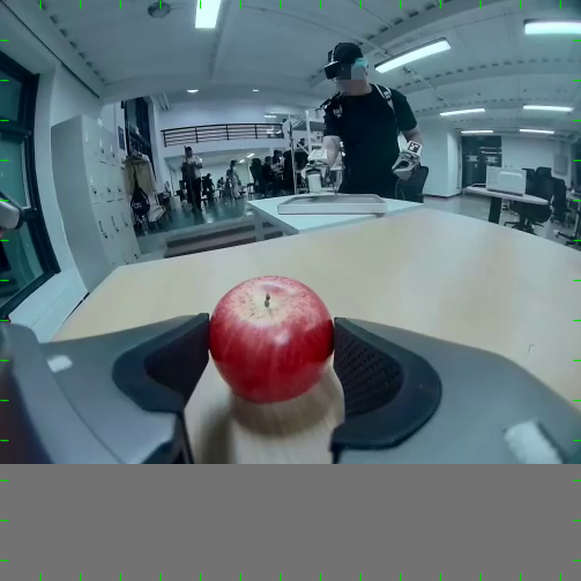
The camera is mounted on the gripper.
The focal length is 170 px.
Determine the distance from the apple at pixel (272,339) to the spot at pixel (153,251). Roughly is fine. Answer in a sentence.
They're about 2.92 m apart.
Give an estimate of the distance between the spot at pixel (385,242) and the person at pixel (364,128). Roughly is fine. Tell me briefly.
Around 0.78 m.
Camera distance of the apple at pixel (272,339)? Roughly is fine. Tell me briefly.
Maybe 0.07 m.
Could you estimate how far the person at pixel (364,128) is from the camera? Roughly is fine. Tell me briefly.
0.83 m or so.
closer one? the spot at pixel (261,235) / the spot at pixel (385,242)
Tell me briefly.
The spot at pixel (385,242), it seems.
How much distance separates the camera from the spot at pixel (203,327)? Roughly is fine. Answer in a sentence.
The camera is 0.08 m from the spot at pixel (203,327).
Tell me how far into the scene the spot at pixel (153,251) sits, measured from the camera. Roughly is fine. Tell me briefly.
Roughly 2.15 m.
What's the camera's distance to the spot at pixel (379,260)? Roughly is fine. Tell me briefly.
0.27 m.
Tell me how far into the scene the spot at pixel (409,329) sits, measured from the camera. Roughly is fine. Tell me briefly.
0.14 m.
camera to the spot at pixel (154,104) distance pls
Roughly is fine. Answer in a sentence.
The spot at pixel (154,104) sits about 3.68 m away.
